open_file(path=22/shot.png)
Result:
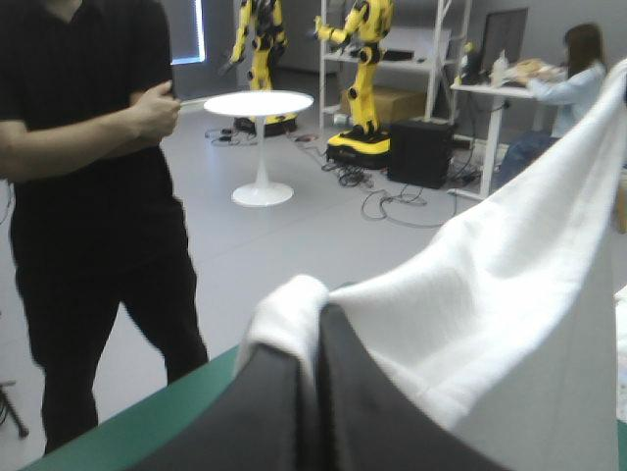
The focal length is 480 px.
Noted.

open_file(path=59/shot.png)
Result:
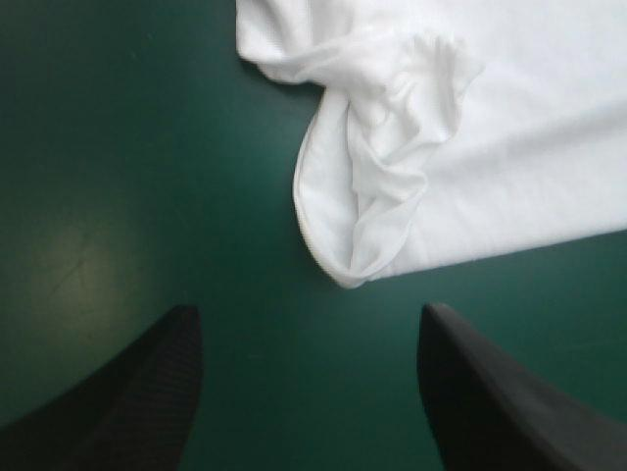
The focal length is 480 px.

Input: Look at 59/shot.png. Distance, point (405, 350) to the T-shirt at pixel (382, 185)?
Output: 0.3 feet.
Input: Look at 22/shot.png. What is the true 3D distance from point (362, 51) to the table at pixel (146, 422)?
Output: 9.9 feet.
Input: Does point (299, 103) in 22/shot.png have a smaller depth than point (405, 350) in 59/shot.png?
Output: No.
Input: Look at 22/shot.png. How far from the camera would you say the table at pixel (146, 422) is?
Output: 2.7 feet.
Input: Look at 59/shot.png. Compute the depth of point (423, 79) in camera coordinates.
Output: 0.8 feet.
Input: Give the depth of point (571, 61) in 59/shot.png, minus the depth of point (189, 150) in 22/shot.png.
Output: -13.9 feet.
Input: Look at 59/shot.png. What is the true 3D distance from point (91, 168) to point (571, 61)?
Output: 0.9 feet.
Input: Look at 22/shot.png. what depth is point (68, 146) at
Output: 2.9 feet.
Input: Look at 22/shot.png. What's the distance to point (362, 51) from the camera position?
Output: 11.1 feet.
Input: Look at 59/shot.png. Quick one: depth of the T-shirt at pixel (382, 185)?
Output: 0.8 feet.
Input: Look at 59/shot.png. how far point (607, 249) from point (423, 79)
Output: 0.5 feet.
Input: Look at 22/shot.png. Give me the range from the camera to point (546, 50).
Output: 10.9 feet.
